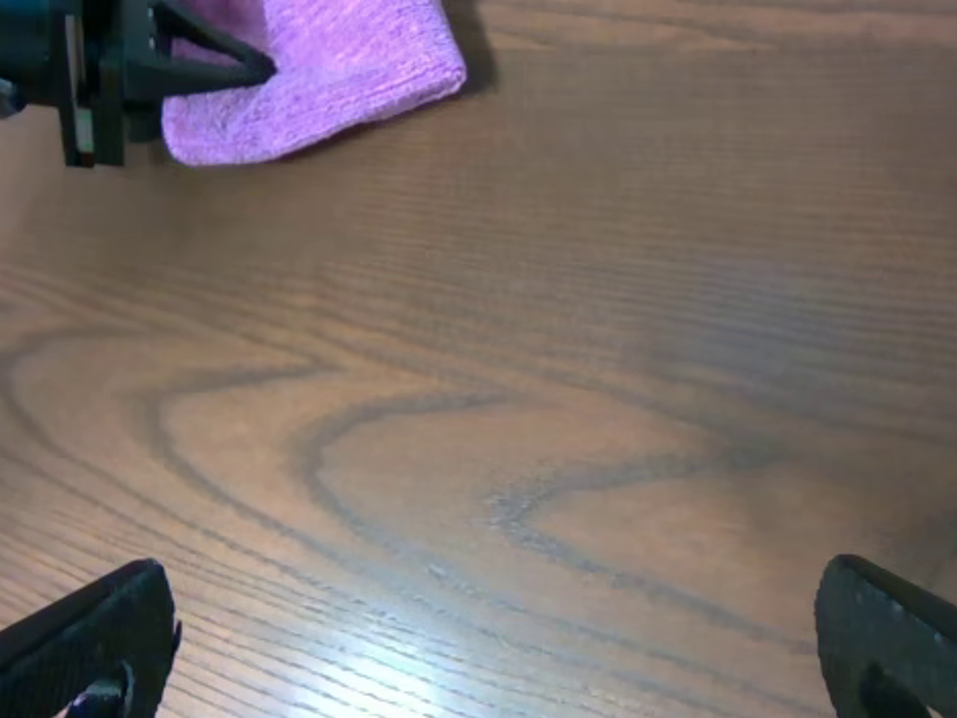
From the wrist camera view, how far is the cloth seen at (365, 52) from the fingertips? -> 30.7 centimetres
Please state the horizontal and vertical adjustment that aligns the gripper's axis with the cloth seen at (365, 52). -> left 6.2 centimetres, up 7.6 centimetres
